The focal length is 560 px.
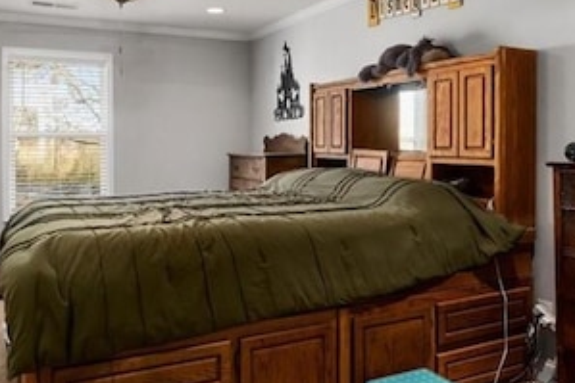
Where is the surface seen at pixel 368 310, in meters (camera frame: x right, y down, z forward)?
(0.36, 0.53, 2.61)

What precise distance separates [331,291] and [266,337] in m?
0.34

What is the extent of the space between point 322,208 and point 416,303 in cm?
65

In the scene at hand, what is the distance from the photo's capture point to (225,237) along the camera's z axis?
7.71 ft

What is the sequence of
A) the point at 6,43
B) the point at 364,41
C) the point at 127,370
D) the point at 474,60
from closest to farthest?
the point at 127,370 < the point at 474,60 < the point at 364,41 < the point at 6,43

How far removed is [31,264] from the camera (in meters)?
2.01

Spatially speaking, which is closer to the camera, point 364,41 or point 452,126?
point 452,126

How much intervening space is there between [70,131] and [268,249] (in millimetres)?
3960

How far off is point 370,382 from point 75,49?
4.49 metres

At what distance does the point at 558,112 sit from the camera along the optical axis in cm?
295

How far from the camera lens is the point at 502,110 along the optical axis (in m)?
2.93

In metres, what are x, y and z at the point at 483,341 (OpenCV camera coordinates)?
(0.99, 0.75, 2.94)

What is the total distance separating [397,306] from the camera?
8.83 feet

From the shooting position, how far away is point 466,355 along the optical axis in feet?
9.50

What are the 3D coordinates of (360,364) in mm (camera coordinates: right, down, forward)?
(323, 762, 2600)

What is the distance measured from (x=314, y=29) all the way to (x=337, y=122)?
1233mm

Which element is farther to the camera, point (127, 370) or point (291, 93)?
point (291, 93)

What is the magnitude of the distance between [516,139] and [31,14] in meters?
4.47

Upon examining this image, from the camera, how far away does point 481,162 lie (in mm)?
3073

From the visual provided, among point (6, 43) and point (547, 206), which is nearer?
point (547, 206)

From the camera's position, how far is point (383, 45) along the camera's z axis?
418 centimetres

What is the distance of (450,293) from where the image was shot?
2845 millimetres

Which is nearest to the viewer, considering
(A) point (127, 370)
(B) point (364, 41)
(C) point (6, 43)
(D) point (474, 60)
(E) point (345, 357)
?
(A) point (127, 370)
